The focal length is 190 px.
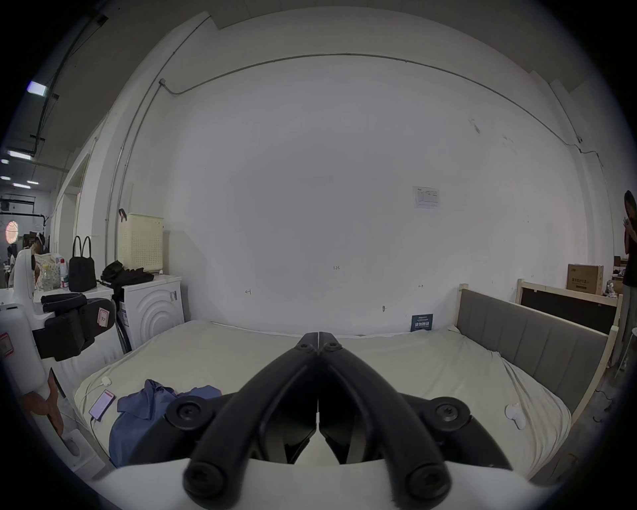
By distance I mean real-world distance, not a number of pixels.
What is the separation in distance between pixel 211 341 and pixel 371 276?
112.5 centimetres

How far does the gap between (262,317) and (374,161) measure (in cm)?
142.6

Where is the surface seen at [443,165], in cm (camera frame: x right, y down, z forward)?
(99.4, -71.9, 118.3)

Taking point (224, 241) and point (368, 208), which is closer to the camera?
point (368, 208)

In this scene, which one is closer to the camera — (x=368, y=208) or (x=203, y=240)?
(x=368, y=208)

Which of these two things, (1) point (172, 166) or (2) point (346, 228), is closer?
(2) point (346, 228)

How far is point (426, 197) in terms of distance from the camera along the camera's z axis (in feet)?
3.964

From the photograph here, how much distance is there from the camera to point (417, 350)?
2.951 ft

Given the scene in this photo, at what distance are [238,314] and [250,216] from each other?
2.498 feet

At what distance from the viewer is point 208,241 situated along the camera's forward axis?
137.6cm

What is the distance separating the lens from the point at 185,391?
0.490m

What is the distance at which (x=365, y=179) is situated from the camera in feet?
4.098

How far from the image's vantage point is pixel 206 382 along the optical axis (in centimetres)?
58.9

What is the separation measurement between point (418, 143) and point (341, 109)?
0.688 meters

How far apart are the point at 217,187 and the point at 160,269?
0.882 m

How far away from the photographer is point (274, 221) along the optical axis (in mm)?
1314

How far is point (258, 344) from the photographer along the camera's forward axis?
1.012m

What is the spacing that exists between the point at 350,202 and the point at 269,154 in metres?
0.739

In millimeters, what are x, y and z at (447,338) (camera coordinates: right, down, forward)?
(848, 546, 974)

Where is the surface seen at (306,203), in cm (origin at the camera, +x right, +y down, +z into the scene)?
(-8.5, -36.1, 129.0)

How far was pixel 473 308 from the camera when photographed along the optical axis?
3.029ft
